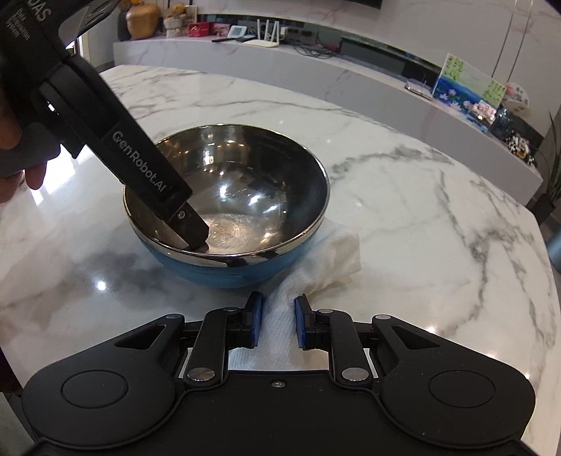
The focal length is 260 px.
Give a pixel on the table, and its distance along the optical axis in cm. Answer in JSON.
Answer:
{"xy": [403, 175], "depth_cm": 31.6}

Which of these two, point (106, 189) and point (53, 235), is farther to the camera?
point (106, 189)

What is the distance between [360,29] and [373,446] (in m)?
1.68

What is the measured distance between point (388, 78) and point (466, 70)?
0.48m

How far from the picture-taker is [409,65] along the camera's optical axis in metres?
1.16

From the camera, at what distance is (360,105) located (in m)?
1.21

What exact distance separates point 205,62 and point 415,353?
6.101 ft

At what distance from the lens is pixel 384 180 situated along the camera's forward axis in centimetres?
30.1

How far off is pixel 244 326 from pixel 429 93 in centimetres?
155.2

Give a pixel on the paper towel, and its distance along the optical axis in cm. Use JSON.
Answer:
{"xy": [316, 261], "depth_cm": 14.8}

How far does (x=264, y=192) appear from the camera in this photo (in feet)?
0.64

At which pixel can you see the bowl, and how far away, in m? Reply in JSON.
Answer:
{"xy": [245, 270], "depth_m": 0.123}

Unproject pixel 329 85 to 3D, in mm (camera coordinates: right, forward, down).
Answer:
(264, 1208, -798)

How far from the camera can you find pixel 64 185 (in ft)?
0.75

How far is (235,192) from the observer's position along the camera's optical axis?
0.20 meters

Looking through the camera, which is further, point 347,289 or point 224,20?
point 224,20

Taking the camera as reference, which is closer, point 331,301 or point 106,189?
point 331,301

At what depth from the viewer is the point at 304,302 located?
0.12 m

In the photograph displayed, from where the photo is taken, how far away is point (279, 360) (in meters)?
0.11

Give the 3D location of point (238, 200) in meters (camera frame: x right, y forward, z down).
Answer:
(-0.031, 0.197, -0.027)
